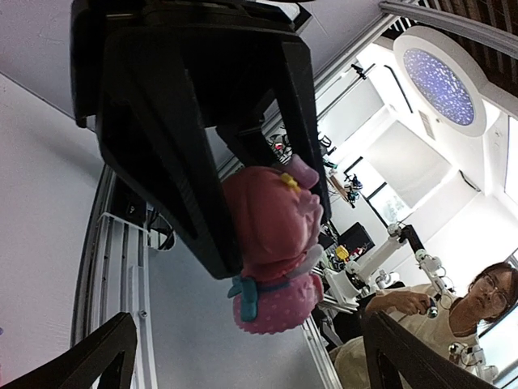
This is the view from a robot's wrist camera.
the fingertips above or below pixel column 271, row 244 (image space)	below
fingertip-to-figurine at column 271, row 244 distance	4cm
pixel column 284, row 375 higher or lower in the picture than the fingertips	lower
